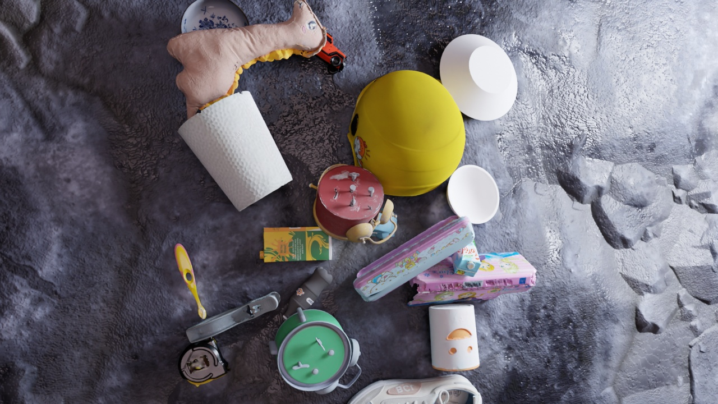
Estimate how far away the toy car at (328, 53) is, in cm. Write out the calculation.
Edges: (327, 33), (332, 74)
Physical size ≈ 7.4 cm
Size in pixels = √((332 − 327)² + (74 − 33)²) = 41 px
Focal length ≈ 510 px
Depth = focal length × physical size / size in pixels = 510 × 7.4 / 41 = 92.0 cm
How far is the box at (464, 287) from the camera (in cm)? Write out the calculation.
Edges: (409, 283), (536, 272)
Physical size ≈ 23.1 cm
Size in pixels = √((536 − 409)² + (283 − 272)²) = 127 px
Depth = focal length × physical size / size in pixels = 510 × 23.1 / 127 = 92.8 cm
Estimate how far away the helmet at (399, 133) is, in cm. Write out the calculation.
Edges: (406, 69), (406, 196)
Physical size ≈ 22.2 cm
Size in pixels = 196 − 69 = 127 px
Depth = focal length × physical size / size in pixels = 510 × 22.2 / 127 = 89.1 cm
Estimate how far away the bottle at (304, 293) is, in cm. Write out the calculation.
Edges: (327, 271), (284, 319)
Physical size ≈ 11.2 cm
Size in pixels = √((327 − 284)² + (319 − 271)²) = 64 px
Depth = focal length × physical size / size in pixels = 510 × 11.2 / 64 = 89.2 cm
